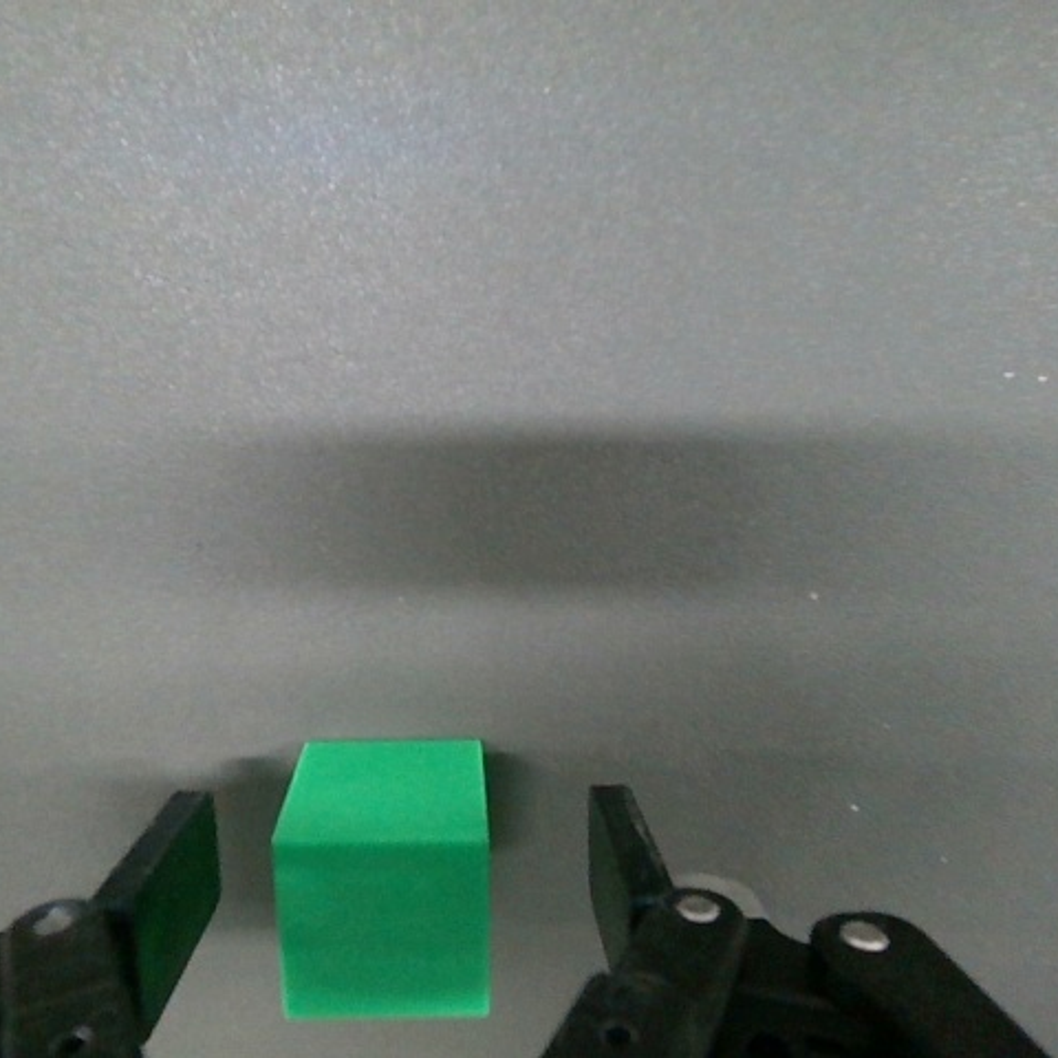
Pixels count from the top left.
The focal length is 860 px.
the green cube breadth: 34 mm
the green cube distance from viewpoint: 135 mm
